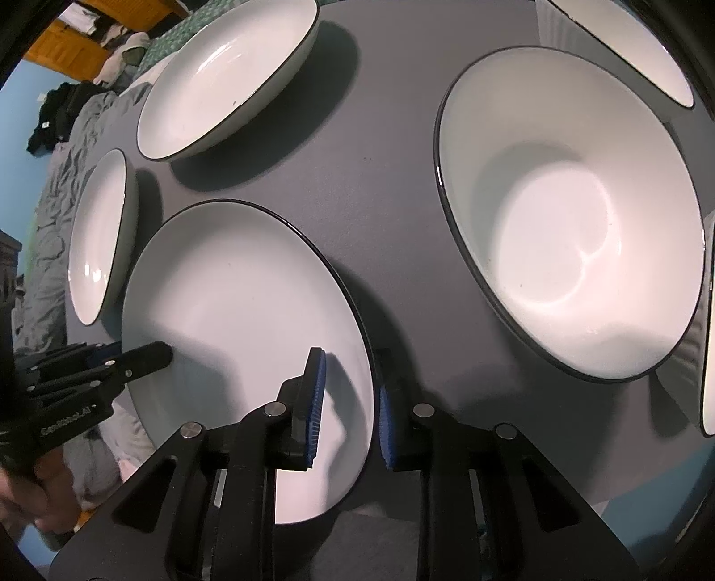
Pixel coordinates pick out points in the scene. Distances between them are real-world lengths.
Going straight from the point at (179, 152) to the point at (133, 173) covers 8.3 cm.
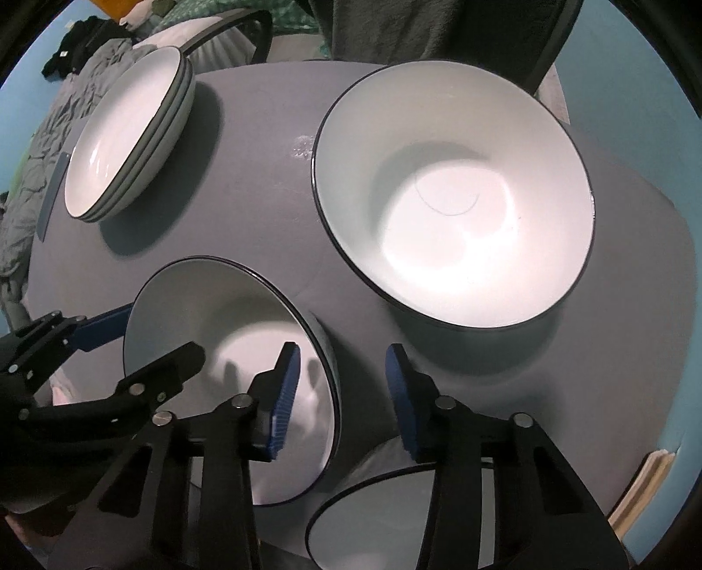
Going straight from the point at (291, 279) to the point at (178, 165) covers 14.0 cm.
